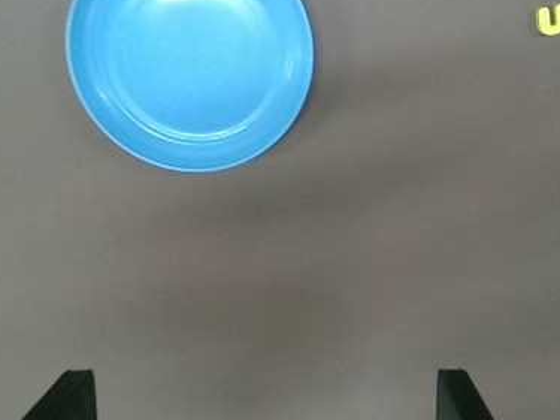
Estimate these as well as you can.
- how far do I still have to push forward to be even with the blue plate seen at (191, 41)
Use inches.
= 12.9
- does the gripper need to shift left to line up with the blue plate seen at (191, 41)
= yes
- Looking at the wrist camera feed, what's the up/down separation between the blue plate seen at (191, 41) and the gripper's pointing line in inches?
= up: 5.3
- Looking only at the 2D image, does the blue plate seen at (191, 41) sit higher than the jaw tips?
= yes
